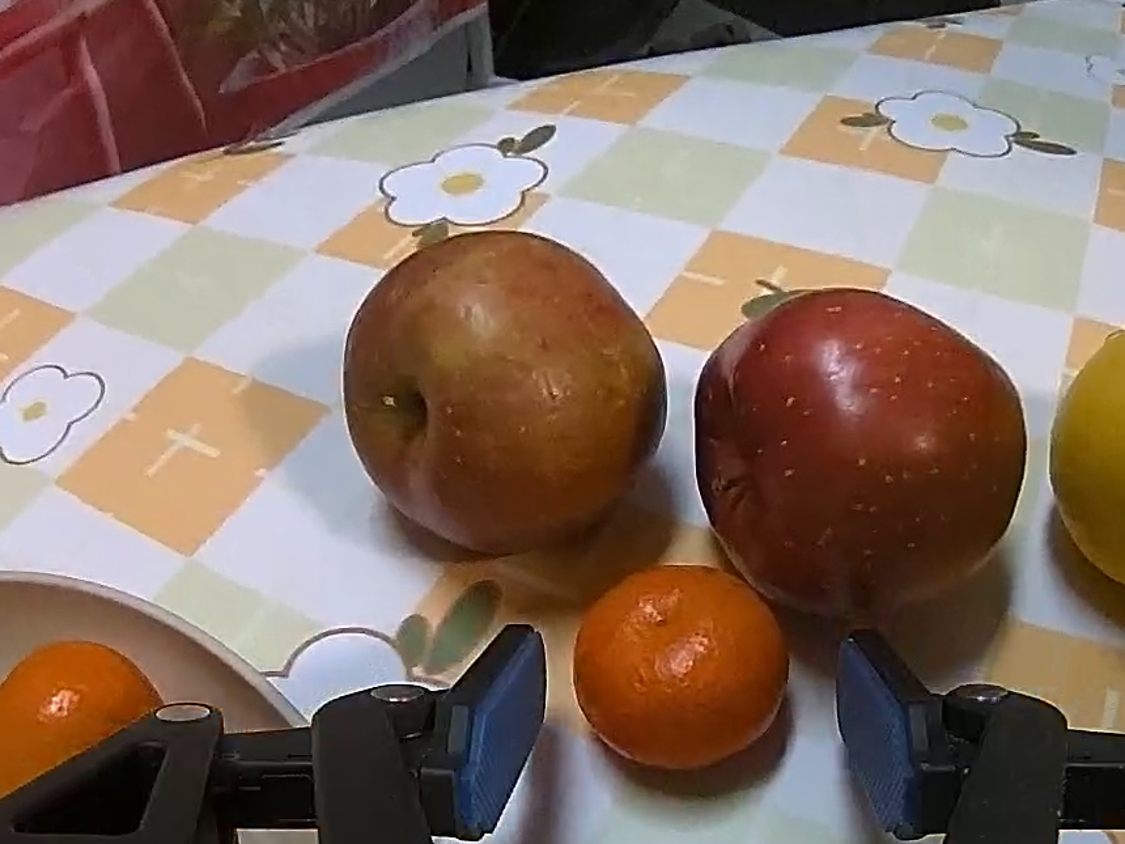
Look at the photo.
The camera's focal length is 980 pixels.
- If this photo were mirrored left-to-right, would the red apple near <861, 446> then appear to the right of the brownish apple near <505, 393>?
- No
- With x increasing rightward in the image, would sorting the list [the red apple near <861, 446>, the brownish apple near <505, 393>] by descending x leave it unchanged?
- Yes
